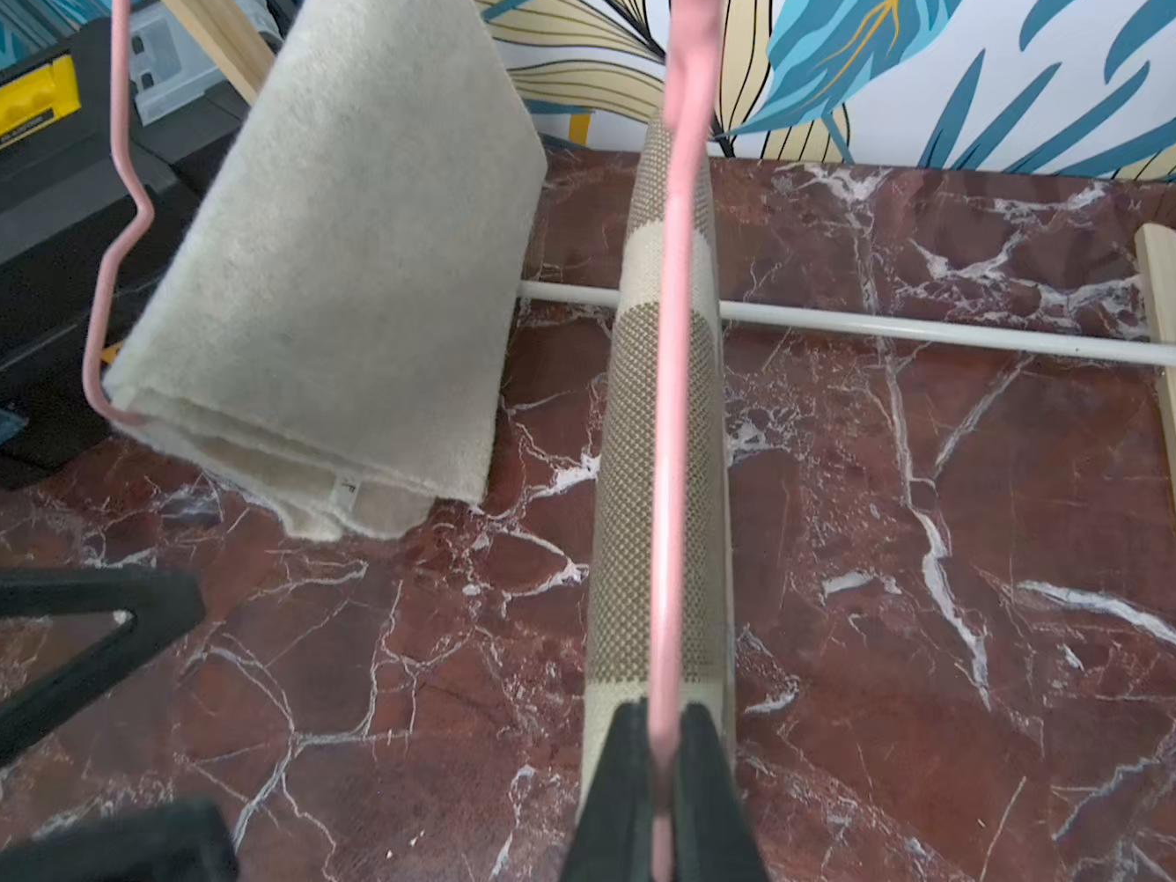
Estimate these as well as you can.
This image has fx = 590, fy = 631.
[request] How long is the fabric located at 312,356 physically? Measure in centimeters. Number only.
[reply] 29.2
